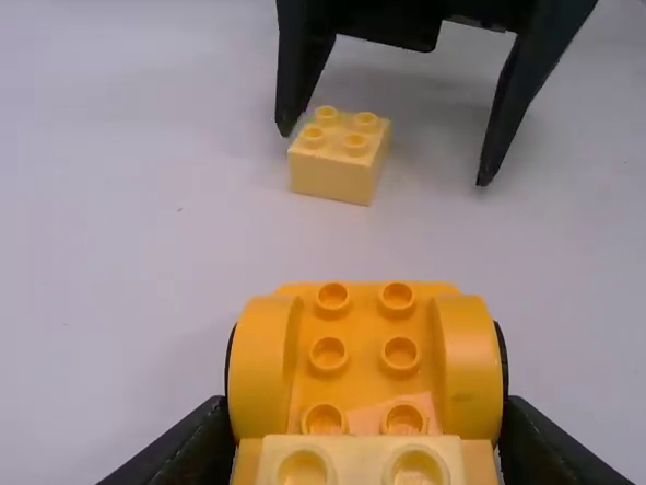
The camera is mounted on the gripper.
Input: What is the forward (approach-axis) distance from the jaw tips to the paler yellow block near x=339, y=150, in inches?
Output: 4 in
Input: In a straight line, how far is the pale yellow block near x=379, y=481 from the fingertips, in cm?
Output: 3 cm
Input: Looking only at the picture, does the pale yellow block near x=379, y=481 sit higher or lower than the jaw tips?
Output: lower
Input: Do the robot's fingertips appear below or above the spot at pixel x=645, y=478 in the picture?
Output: above
